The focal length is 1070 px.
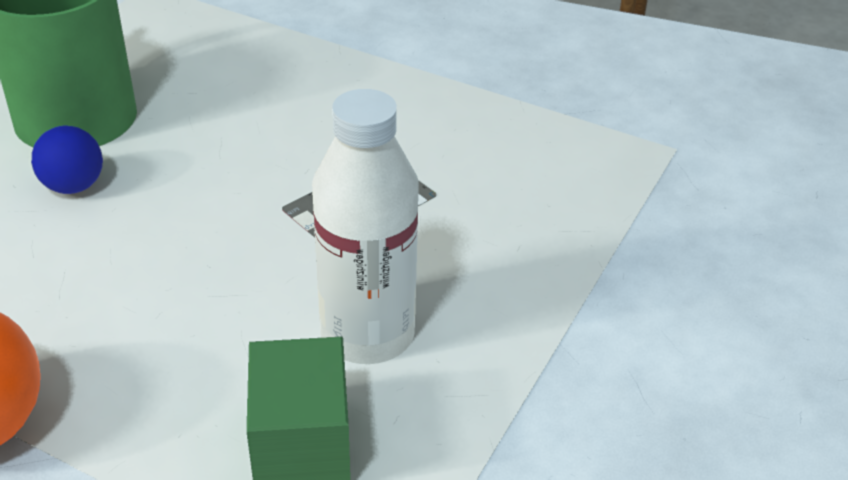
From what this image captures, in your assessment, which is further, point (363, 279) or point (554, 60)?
point (554, 60)

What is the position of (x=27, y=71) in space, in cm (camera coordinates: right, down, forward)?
(-24.9, -10.6, 67.5)

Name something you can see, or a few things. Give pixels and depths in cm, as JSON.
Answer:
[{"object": "ball", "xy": [66, 159], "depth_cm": 65.3}]

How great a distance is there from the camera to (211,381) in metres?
0.568

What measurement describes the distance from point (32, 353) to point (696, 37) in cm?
56.5

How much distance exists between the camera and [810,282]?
63.9 cm

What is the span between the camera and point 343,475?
51.2 centimetres

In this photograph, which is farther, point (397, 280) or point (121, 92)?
point (121, 92)

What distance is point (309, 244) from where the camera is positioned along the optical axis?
652 mm

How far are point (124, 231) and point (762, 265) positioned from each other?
38.8cm

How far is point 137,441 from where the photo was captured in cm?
53.7

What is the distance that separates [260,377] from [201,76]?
0.348m

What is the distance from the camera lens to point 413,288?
56.7cm

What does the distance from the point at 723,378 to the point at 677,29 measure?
1.224 feet

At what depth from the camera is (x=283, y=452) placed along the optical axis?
49.6 centimetres

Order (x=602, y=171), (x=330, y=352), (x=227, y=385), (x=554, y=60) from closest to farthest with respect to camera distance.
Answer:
(x=330, y=352)
(x=227, y=385)
(x=602, y=171)
(x=554, y=60)

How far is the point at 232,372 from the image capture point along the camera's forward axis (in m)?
0.573

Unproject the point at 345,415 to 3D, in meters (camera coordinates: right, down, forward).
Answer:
(-0.036, 0.080, 0.491)
